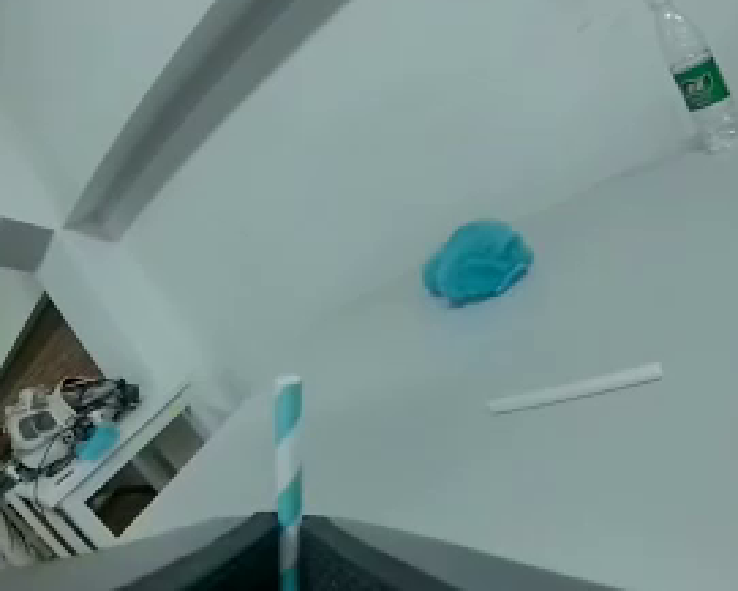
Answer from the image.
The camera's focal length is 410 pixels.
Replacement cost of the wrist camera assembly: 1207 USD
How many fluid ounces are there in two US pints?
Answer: 32 US fluid ounces
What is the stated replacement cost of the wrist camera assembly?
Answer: 1207 USD
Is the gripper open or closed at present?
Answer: Closed, gripping an object
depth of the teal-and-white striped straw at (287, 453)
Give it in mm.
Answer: 97mm.
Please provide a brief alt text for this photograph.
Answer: A gripper holds a teal-and-white striped straw above a white surface with a crumpled blue item, a white stick and a bottle.
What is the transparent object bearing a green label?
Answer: It is a clear plastic bottle.
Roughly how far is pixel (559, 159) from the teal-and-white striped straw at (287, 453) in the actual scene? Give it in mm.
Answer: 886mm.
